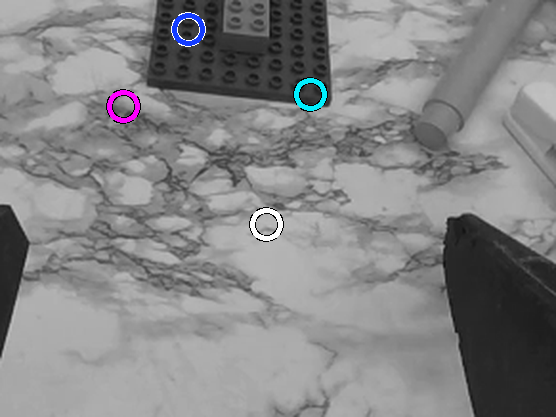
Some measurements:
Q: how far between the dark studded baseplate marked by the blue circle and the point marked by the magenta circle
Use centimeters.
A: 7.9 centimeters
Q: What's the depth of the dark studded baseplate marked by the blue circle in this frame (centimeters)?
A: 52.5 centimeters
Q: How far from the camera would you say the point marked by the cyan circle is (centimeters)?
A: 51.7 centimeters
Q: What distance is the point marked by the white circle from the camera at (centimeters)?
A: 46.6 centimeters
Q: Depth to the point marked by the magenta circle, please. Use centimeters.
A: 49.2 centimeters
